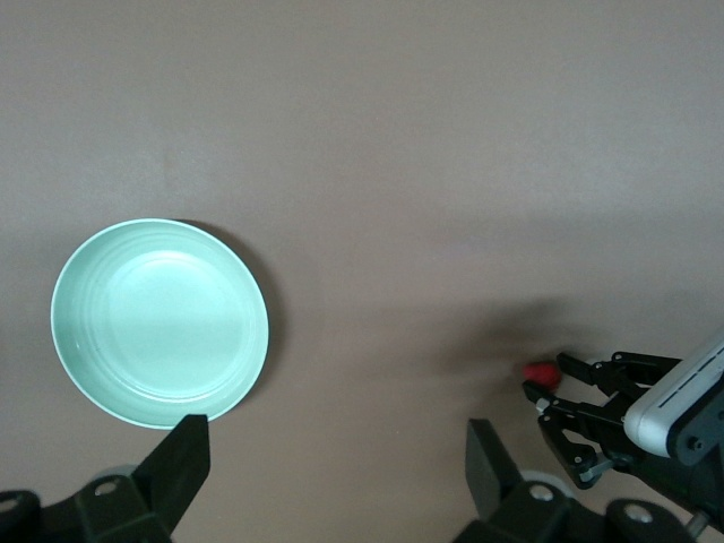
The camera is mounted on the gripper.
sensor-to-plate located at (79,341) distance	412 millimeters
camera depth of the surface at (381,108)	392 millimeters
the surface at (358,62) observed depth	385 millimeters
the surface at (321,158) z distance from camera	399 millimeters
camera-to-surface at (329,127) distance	394 millimeters
